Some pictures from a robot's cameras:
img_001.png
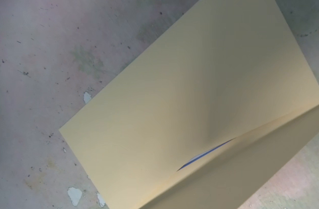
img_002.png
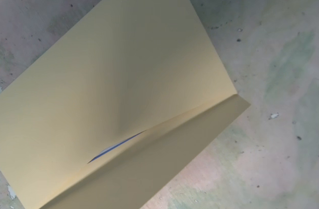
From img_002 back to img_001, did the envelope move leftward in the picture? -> no
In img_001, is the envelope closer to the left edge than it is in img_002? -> no
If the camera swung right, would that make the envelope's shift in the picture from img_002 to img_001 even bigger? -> no
